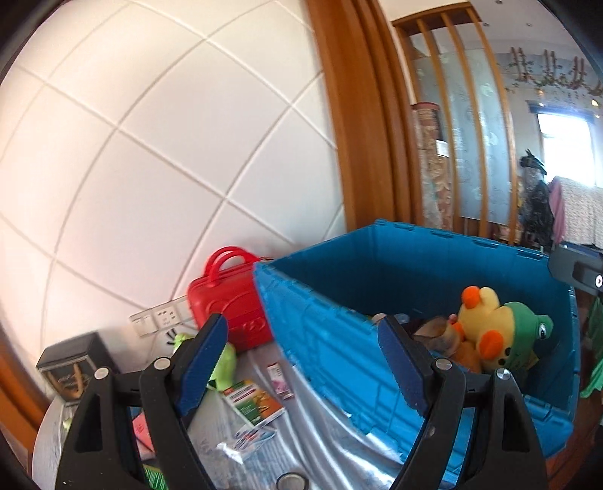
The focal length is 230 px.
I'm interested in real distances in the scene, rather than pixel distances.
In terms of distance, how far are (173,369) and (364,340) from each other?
20.8 centimetres

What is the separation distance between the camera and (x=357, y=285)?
0.650 m

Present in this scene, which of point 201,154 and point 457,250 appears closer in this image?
point 457,250

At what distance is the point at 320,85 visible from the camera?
2.494 ft

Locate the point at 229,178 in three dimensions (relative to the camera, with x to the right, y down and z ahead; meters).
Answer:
(-0.219, -0.234, 0.666)

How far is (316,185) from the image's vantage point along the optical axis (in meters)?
0.851

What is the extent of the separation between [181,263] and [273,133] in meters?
0.517

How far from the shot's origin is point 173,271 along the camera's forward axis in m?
0.623

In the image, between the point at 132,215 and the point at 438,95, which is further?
the point at 438,95

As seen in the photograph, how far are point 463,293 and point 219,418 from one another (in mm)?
569

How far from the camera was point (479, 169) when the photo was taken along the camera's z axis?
3.470 feet

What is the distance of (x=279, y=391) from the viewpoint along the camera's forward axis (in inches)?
18.78

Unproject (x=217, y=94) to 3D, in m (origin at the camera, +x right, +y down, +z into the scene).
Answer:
(-0.261, -0.507, 0.570)

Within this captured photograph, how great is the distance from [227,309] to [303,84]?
0.837 meters

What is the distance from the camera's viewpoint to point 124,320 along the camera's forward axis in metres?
0.546

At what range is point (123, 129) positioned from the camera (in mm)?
440

